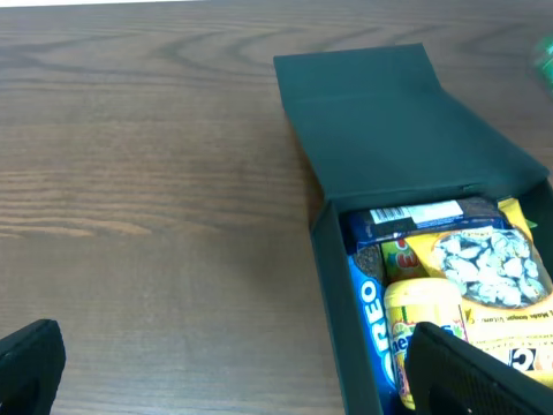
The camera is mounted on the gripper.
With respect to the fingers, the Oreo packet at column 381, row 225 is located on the right.
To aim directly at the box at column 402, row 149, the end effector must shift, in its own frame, down.
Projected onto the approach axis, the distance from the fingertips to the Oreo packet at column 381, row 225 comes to 21.1 cm.
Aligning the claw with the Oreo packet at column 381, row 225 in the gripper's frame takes 12.9 cm right and 8.2 cm down.
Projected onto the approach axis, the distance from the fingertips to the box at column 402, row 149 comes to 28.7 cm.
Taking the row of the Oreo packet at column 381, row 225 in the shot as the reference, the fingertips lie below it.
